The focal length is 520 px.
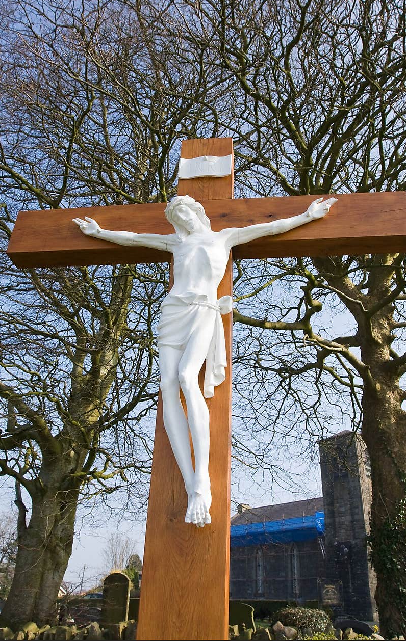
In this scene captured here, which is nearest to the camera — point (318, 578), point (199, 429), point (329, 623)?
point (199, 429)

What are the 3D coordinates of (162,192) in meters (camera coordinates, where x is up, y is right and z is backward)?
(1.62, -0.51, -6.56)

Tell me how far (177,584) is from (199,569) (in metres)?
0.11

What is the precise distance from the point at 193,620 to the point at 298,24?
713 centimetres

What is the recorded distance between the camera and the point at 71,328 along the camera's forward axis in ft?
24.8

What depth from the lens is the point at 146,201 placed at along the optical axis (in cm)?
708

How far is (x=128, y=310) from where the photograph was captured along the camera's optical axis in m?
7.45

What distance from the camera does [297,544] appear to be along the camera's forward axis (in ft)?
89.5

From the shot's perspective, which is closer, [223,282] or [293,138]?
[223,282]

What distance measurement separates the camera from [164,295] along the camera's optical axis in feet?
23.3

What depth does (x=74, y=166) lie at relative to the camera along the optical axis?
7.26 metres

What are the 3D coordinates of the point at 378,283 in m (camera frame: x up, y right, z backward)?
(0.67, 3.15, -9.28)

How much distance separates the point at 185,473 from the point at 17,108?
553 centimetres

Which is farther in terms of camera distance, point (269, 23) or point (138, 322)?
point (138, 322)

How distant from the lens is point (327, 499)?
82.7 feet

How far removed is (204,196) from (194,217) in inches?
13.0

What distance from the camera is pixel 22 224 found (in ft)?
12.0

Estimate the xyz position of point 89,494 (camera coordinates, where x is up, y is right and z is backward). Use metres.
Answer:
(-2.41, -1.57, -7.19)

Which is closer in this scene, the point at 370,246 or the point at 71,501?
the point at 370,246

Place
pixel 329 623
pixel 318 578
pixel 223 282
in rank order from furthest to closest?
pixel 318 578
pixel 329 623
pixel 223 282

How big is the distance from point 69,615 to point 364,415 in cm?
554

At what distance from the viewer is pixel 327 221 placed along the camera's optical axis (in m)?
3.29

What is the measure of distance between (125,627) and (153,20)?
739 centimetres
